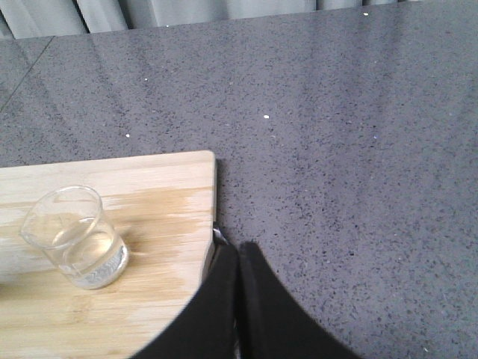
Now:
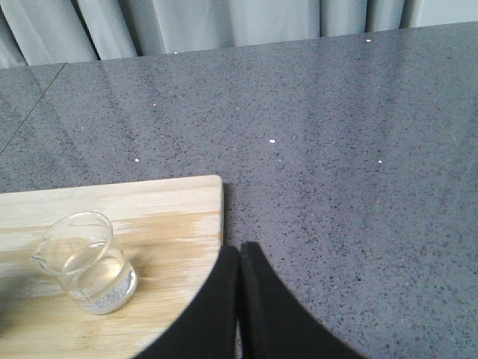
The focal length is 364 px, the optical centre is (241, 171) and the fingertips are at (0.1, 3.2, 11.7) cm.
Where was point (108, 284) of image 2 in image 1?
[99, 259]
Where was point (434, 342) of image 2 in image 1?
[425, 315]
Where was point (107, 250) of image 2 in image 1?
[96, 224]
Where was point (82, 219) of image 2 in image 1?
[71, 194]
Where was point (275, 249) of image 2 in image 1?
[269, 224]
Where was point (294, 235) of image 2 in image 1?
[287, 210]
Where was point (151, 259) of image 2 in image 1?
[143, 234]
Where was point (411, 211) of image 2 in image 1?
[405, 186]
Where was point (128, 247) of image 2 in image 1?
[120, 222]
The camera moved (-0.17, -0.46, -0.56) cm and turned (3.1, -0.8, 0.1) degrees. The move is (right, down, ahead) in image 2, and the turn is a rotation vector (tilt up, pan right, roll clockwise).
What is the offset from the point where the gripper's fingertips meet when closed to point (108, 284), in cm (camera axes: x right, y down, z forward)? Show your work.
Match in image 1: (99, 259)
Lens distortion: small
Corrected for the turn = (99, 259) rotated by (-3.1, 0.8, -0.1) degrees = (103, 280)
Shift in x = 103 − 108 = -5 px, too small to triangulate
Estimated depth ≈ 24.8 cm
Right of the camera = (x − centre x) × depth / focal length = (108 − 241) × 24.8 / 364 = -9.1 cm
Down from the camera = (y − centre y) × depth / focal length = (284 − 171) × 24.8 / 364 = 7.7 cm
From the fingertips = (right, down, depth) − fingertips = (-9.1, 7.7, 24.8) − (0.1, 3.2, 11.7) = (-9.2, 4.5, 13.1) cm
Would closing now pinch that exact spot? no
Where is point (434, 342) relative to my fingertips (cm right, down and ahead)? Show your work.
Match in image 1: (425, 315)
Lens distortion: small
Corrected for the turn = (425, 315) rotated by (-3.1, 0.8, -0.1) degrees = (436, 339)
Shift in y = 339 − 342 = -3 px, too small to triangulate
Estimated depth ≈ 24.2 cm
Right of the camera ≈ 12.6 cm
Down from the camera ≈ 11.2 cm
From the fingertips = (right, down, depth) − fingertips = (12.6, 11.2, 24.2) − (0.1, 3.2, 11.7) = (12.5, 8.0, 12.5) cm
Would closing now pinch that exact spot? no
